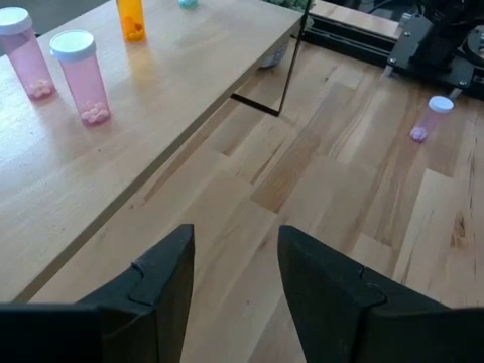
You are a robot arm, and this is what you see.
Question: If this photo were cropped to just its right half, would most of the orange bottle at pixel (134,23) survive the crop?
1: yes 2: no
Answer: 2

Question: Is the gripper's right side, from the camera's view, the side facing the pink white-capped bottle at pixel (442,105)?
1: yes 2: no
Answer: 1

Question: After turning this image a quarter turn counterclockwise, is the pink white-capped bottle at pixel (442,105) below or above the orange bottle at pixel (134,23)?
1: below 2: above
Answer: 2

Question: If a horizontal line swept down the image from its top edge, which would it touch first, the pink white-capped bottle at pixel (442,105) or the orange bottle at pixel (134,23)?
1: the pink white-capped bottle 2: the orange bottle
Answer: 2

